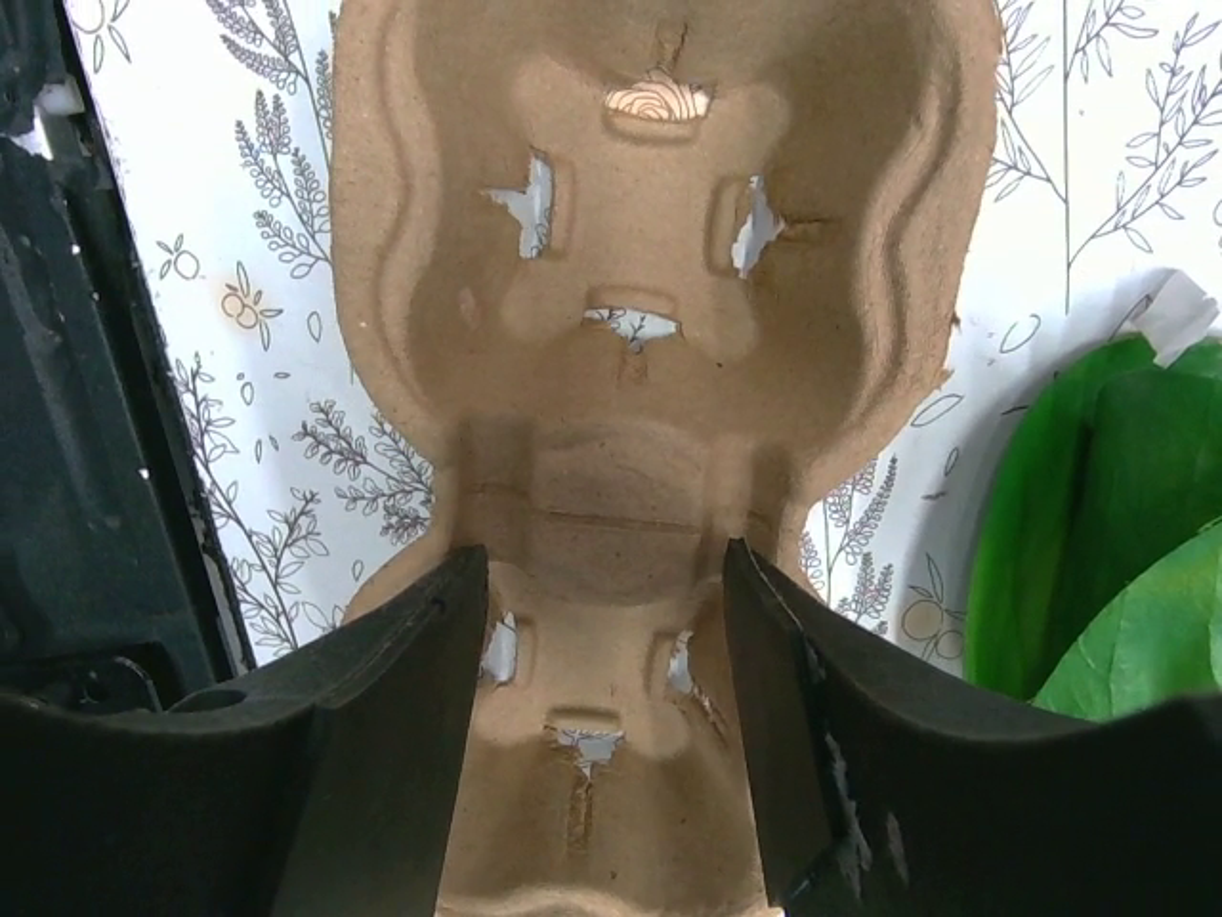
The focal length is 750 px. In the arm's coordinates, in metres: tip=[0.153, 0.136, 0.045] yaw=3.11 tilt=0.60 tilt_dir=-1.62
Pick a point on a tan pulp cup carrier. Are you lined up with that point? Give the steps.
Tan pulp cup carrier: at (604, 463)
Where the gripper would land if lowered vertically: (604, 563)
Error right in the picture ≈ -0.001 m
Error up in the picture ≈ 0.021 m
Picture right, in the arm's axes = (cos(yaw), sin(yaw)) = (cos(3.11), sin(3.11)) = (-1.000, 0.032)
Picture up, in the arm's axes = (-sin(yaw), cos(yaw)) = (-0.032, -1.000)
Move = error right * picture right + error up * picture up = -0.001 * (-1.000, 0.032) + 0.021 * (-0.032, -1.000) = (0.000, -0.021) m
Target = tip + move = (0.153, 0.136) + (0.000, -0.021) = (0.153, 0.115) m
Distance to move = sqrt(0.000^2 + (-0.021)^2) = 0.021 m
Lined up (within 0.02 m)? 0.021 >= 0.02, so no
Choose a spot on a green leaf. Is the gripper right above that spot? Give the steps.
Green leaf: at (1148, 650)
Where the gripper would land if lowered vertically: (604, 563)
Error right in the picture ≈ 0.096 m
Error up in the picture ≈ -0.008 m
Picture right, in the arm's axes = (cos(yaw), sin(yaw)) = (cos(3.11), sin(3.11)) = (-1.000, 0.032)
Picture up, in the arm's axes = (-sin(yaw), cos(yaw)) = (-0.032, -1.000)
Move = error right * picture right + error up * picture up = 0.096 * (-1.000, 0.032) + (-0.008) * (-0.032, -1.000) = (-0.096, 0.011) m
Target = tip + move = (0.153, 0.136) + (-0.096, 0.011) = (0.057, 0.147) m
Distance to move = sqrt((-0.096)^2 + 0.011^2) = 0.097 m
Lined up (within 0.02 m)? 0.097 >= 0.02, so no
